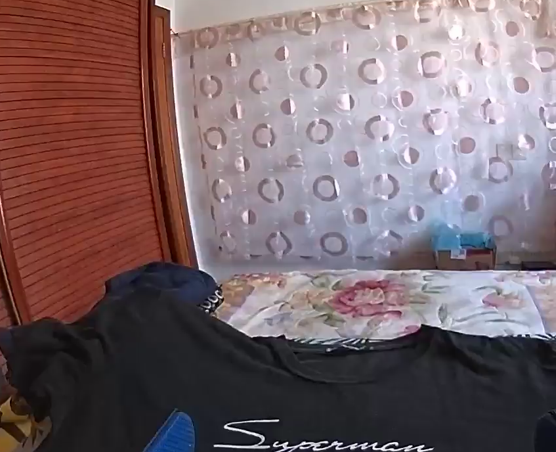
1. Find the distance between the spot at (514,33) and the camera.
About 1.68 metres.
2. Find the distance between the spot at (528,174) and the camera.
About 1.80 metres.
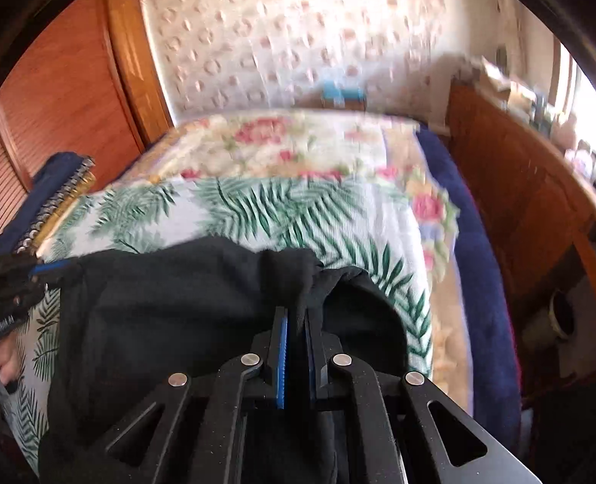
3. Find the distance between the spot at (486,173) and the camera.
About 1.01 metres.
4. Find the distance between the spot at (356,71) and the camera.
About 1.39 metres.
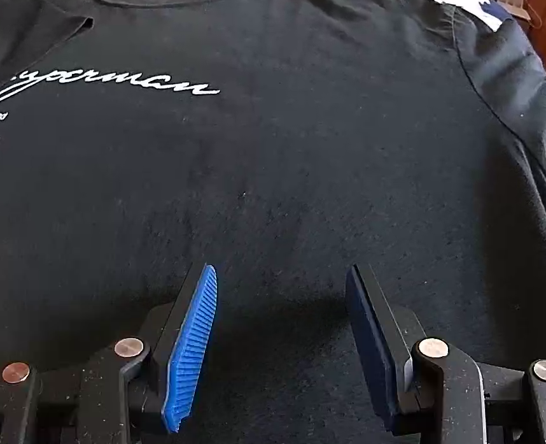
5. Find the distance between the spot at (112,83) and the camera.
About 0.20 metres.
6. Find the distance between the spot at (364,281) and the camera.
About 0.10 metres.
